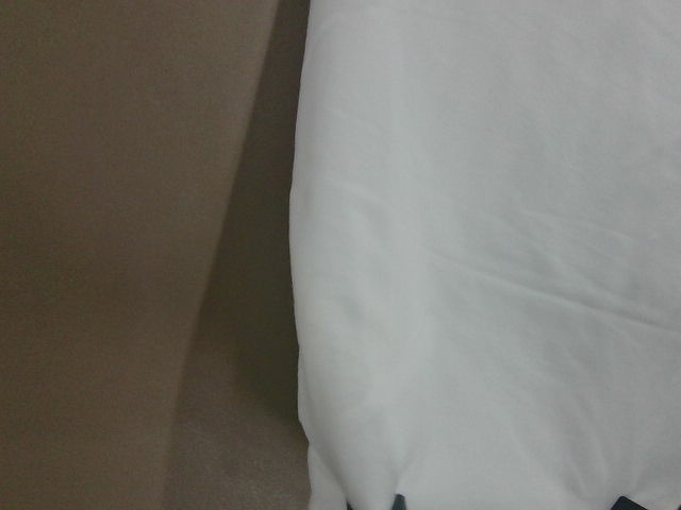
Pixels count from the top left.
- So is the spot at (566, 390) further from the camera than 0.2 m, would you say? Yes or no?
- Yes.
